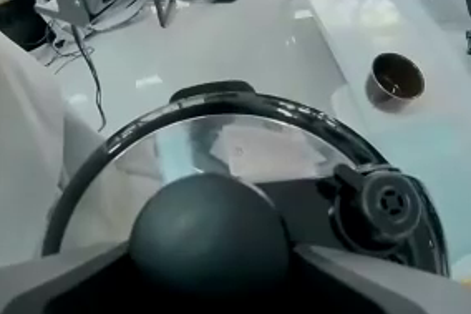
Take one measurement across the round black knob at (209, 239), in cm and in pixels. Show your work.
Actual size ≈ 5.0 cm
Edges: (209, 173), (209, 298)
Apparent size = 298 - 173 = 125 px
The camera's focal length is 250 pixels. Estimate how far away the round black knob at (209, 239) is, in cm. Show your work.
Depth = focal length * actual size / apparent size = 250 * 5.0 / 125 = 10.0 cm
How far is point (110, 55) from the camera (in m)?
1.423
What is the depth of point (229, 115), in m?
0.160
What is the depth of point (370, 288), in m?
0.062
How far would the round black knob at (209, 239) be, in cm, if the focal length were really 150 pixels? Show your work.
Depth = focal length * actual size / apparent size = 150 * 5.0 / 125 = 6.0 cm
